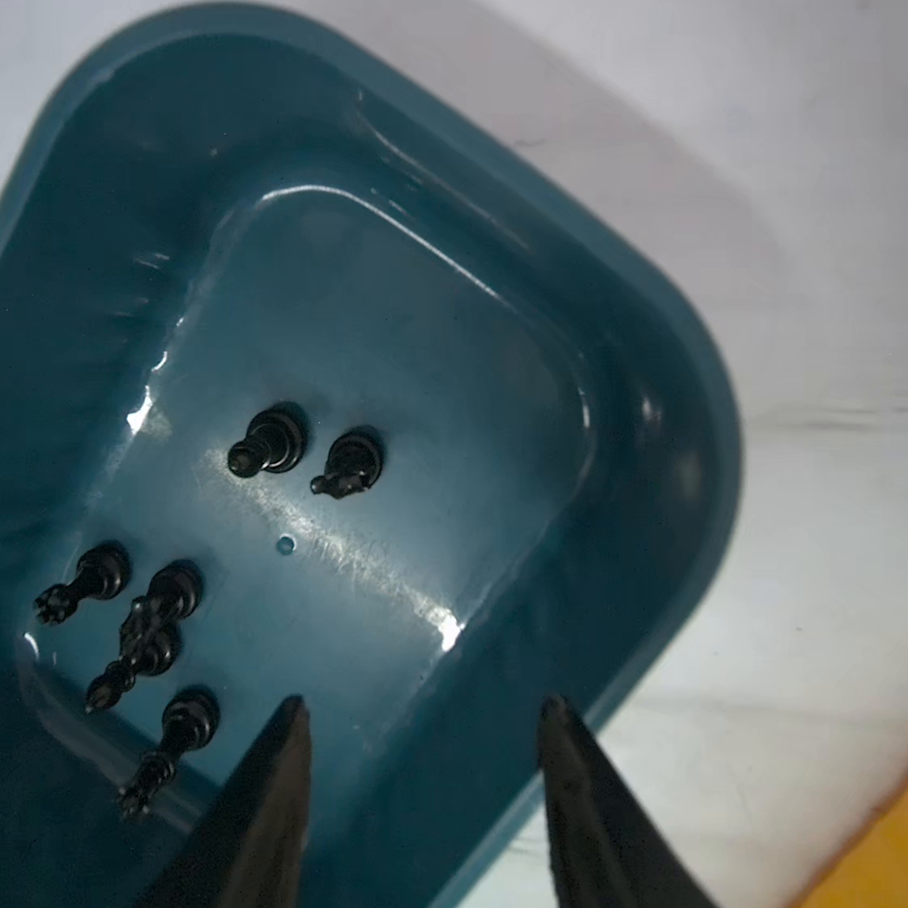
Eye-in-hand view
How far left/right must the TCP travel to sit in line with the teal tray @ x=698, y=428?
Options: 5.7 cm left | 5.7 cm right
5.7 cm right
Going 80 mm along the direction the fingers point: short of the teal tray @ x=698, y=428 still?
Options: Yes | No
No
